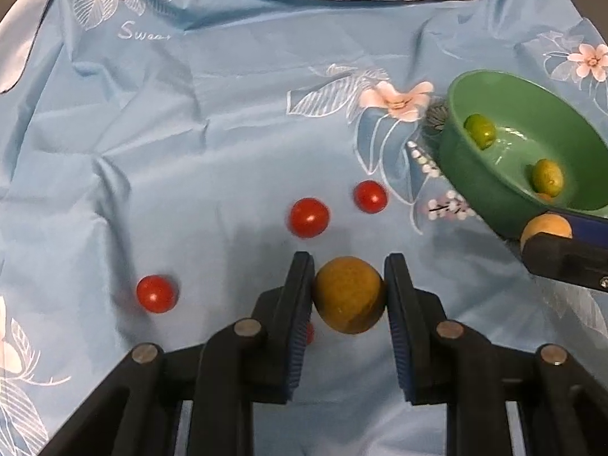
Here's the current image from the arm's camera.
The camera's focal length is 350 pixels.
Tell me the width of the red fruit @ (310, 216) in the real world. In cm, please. It measures about 3.1cm.
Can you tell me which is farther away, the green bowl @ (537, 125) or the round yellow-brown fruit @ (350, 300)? The green bowl sits farther back.
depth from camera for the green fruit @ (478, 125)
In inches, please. I'd say 14.7in.
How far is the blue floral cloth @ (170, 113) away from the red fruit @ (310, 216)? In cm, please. 17.6cm or so.
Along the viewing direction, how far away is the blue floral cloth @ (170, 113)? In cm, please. Its depth is about 29.7cm.
